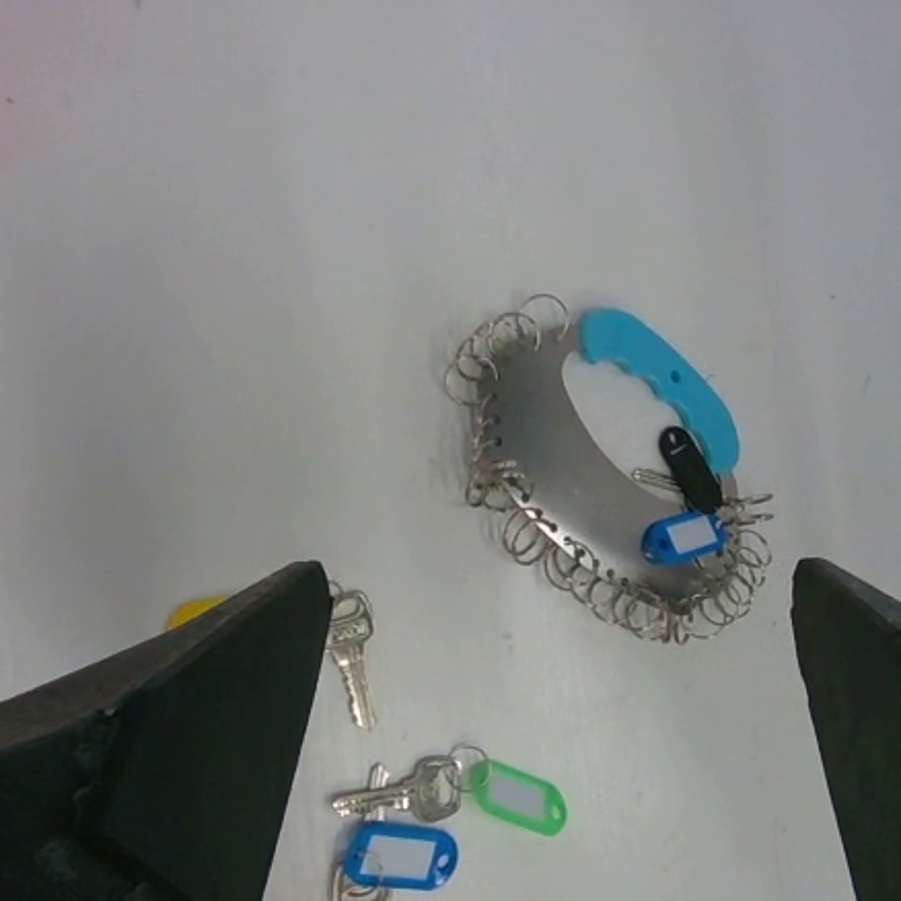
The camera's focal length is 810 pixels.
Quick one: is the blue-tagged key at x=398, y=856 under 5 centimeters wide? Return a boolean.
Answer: true
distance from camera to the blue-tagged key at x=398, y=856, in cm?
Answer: 30.4 centimeters
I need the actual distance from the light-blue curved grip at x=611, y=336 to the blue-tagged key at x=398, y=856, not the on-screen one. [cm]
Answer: 24.4 centimeters
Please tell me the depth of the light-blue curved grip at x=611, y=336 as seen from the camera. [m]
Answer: 0.389 meters
